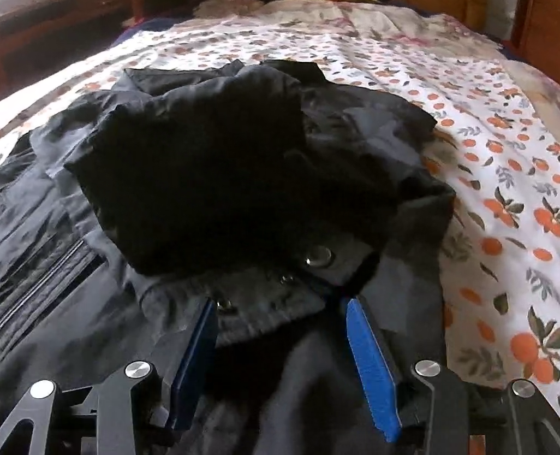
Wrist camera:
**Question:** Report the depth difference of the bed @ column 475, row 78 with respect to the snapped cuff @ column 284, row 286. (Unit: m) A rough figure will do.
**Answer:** Close to 0.46 m.

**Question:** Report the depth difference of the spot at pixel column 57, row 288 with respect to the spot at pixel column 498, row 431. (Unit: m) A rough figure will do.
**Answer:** Close to 0.13 m.

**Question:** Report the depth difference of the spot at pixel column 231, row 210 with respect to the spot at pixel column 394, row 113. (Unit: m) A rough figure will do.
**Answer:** Close to -0.19 m.

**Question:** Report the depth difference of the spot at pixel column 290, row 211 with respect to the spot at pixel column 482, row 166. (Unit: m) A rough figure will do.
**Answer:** Close to -0.14 m.

